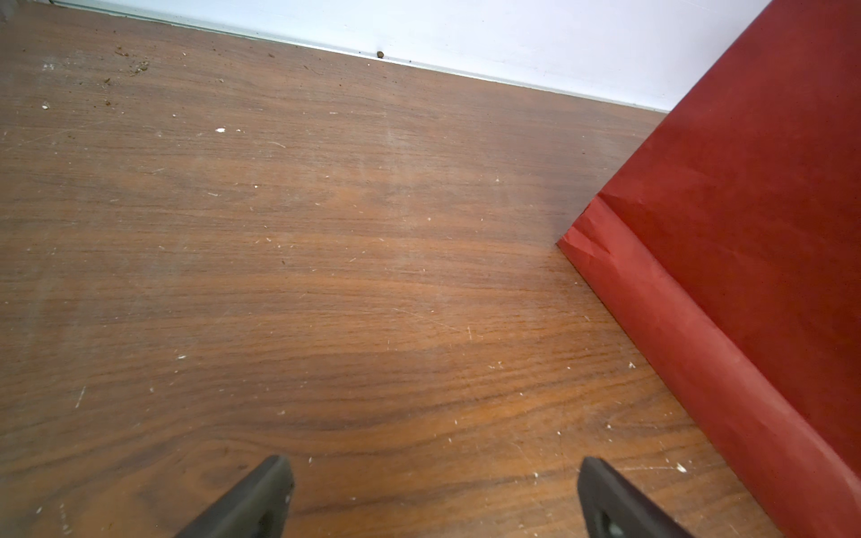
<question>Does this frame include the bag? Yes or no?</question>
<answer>yes</answer>
